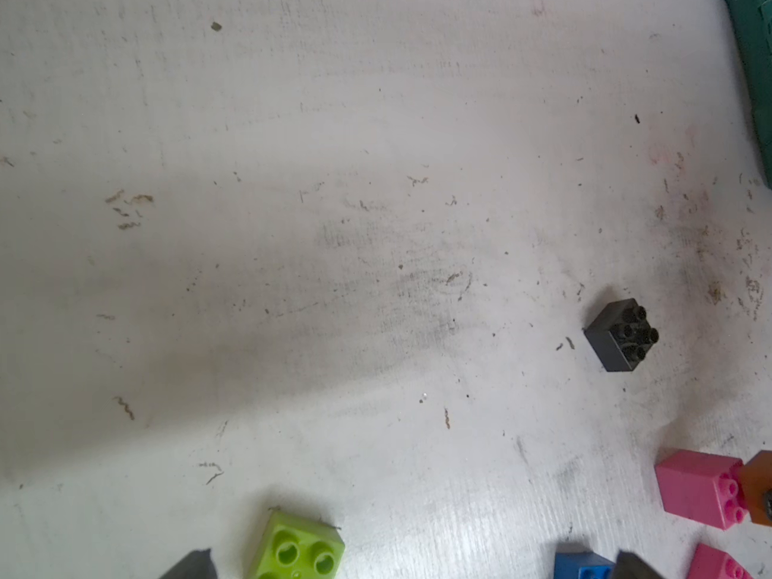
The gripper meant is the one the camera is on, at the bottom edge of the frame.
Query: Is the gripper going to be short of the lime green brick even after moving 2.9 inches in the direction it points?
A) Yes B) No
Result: B)
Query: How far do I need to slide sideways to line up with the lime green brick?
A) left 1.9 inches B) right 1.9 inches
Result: A)
